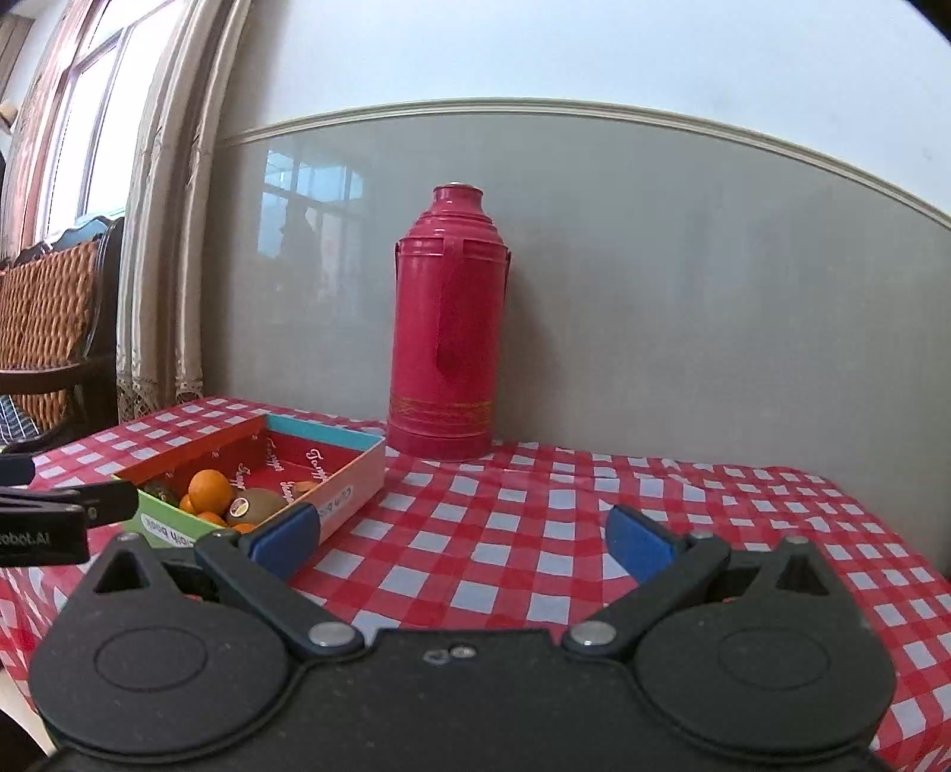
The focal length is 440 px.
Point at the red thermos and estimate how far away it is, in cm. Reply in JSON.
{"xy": [446, 333], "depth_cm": 50.8}
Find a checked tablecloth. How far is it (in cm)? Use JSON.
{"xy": [506, 535], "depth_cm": 39.5}
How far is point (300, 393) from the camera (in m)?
0.768
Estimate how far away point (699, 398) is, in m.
0.610
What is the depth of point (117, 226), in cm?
69.2
